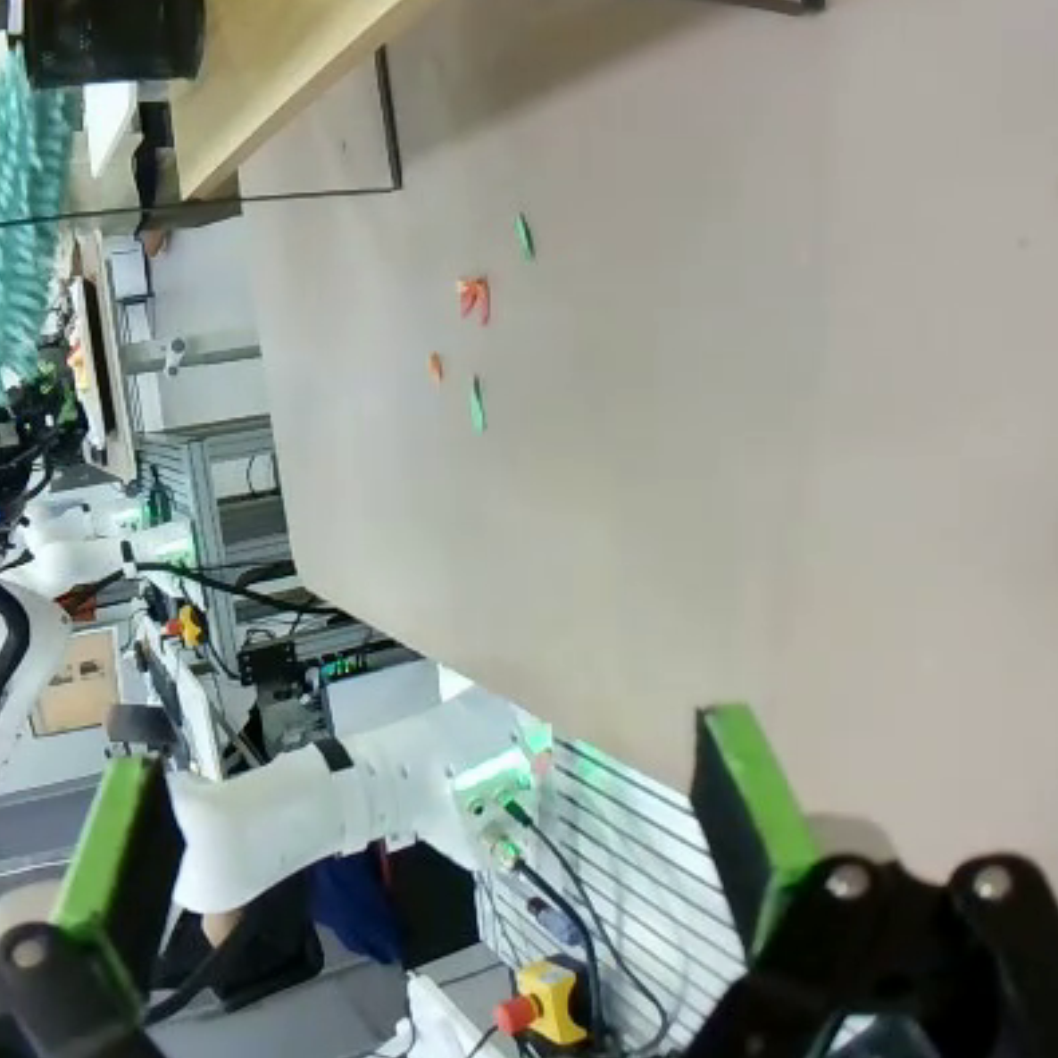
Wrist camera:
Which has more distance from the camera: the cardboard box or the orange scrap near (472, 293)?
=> The cardboard box.
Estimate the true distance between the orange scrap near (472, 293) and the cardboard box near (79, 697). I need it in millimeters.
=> Roughly 2988mm.
